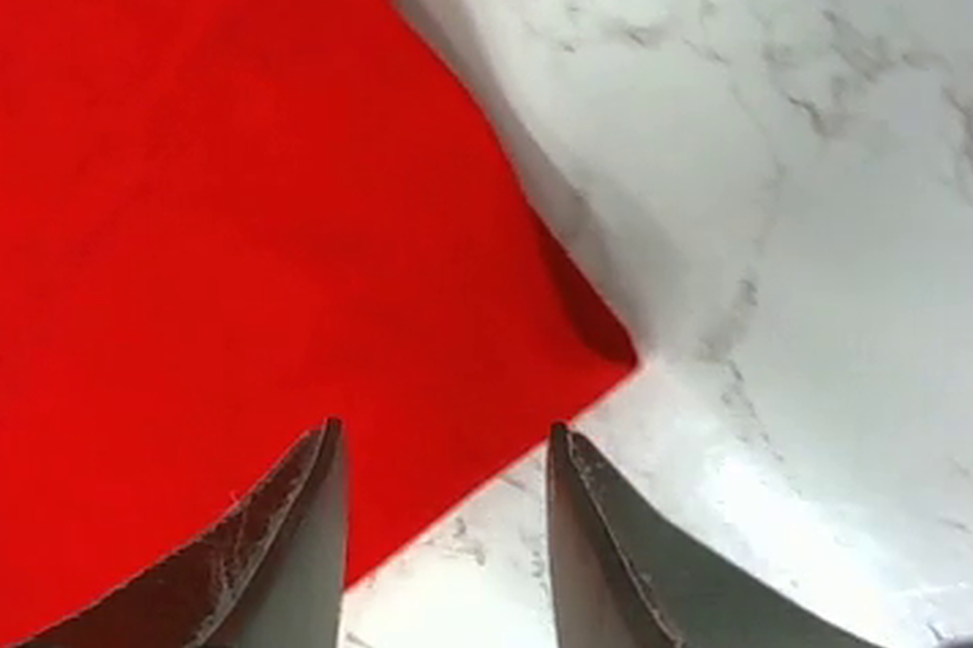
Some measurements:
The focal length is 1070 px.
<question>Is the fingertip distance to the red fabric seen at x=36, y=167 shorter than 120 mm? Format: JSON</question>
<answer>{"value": false}</answer>
